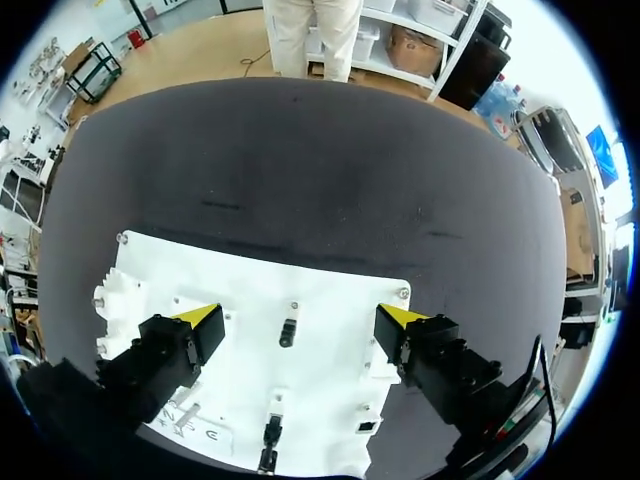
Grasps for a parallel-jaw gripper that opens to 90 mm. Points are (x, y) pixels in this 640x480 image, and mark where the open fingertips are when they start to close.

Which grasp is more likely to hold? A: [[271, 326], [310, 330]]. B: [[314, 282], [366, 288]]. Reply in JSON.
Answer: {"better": "A", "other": "misses"}

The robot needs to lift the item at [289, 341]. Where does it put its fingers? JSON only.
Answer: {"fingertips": [[270, 323], [312, 329]]}

